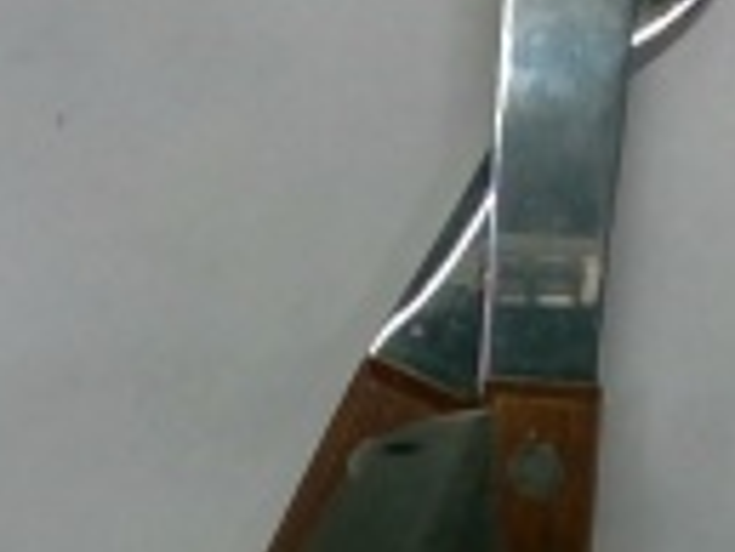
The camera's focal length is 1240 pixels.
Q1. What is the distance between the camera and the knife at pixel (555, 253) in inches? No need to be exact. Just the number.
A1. 6

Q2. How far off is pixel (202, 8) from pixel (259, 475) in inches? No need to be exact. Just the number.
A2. 2

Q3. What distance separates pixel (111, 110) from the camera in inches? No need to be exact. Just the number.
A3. 6

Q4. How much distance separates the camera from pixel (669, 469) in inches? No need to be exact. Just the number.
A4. 6

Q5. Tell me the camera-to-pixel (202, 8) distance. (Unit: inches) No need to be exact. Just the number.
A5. 6

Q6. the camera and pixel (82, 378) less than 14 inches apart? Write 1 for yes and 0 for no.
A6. 1

